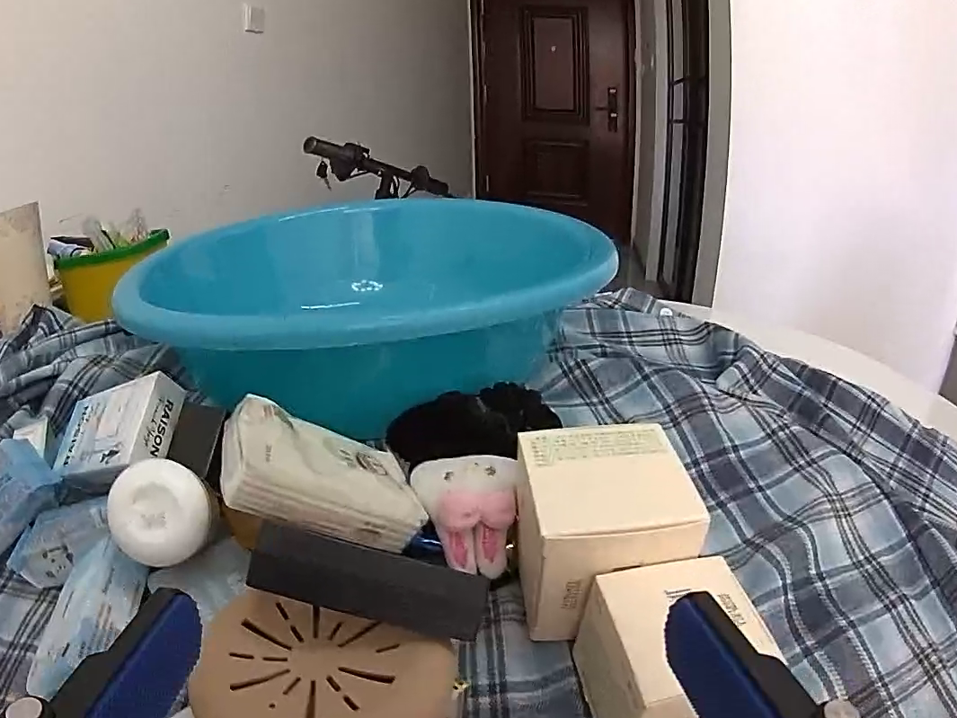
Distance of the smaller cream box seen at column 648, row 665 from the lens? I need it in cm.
13.6

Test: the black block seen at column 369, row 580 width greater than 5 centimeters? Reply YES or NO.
NO.

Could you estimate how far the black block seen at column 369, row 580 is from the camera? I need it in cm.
14.8

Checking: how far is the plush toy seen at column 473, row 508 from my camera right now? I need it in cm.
21.0

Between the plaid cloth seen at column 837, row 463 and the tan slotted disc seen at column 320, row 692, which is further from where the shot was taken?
plaid cloth

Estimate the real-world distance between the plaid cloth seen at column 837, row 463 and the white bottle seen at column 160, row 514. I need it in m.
0.338

